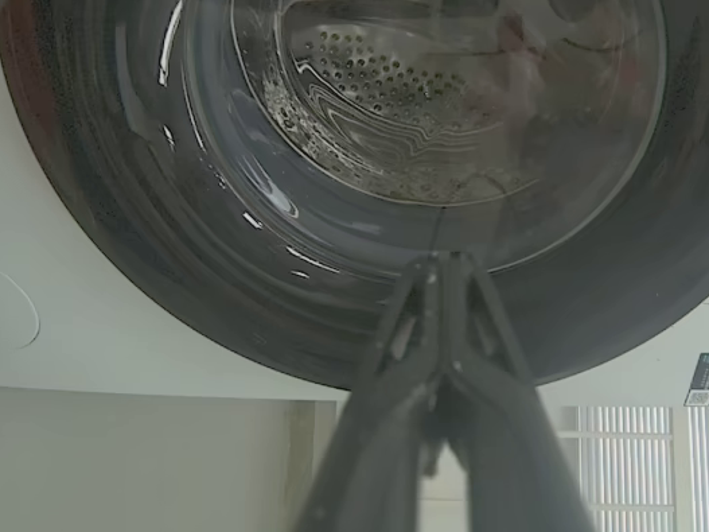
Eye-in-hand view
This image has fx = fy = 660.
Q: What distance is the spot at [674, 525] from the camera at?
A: 154.8 cm
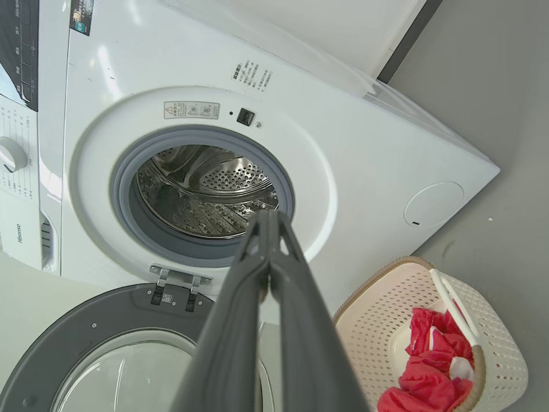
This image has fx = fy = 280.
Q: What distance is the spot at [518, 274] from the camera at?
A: 47.0 cm
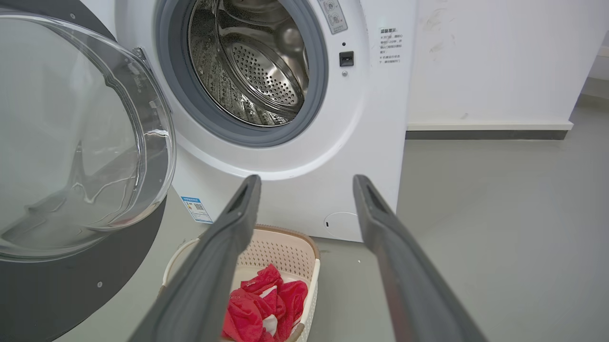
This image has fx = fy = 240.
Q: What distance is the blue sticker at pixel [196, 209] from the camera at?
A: 73.1 cm
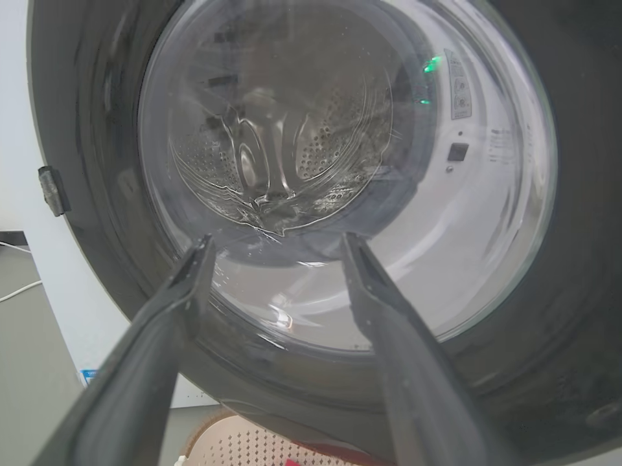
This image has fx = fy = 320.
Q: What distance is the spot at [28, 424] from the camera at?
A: 50.2 cm
